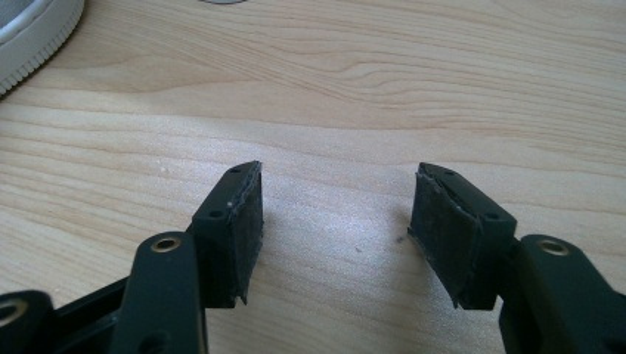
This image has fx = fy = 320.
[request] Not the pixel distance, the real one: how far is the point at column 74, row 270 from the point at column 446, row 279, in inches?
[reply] 4.3 inches
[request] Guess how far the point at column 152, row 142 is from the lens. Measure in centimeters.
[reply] 12.5 centimeters
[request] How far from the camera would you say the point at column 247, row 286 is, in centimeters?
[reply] 7.6 centimeters
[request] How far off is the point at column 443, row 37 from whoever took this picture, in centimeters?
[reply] 15.7 centimeters
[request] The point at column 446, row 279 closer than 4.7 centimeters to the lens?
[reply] No
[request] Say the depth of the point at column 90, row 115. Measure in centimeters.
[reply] 13.1 centimeters
